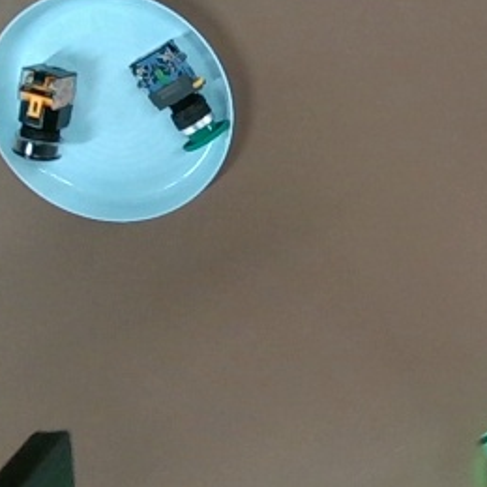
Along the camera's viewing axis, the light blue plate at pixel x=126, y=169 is 22.9 inches out.
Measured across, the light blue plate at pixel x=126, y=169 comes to 7.3 inches.
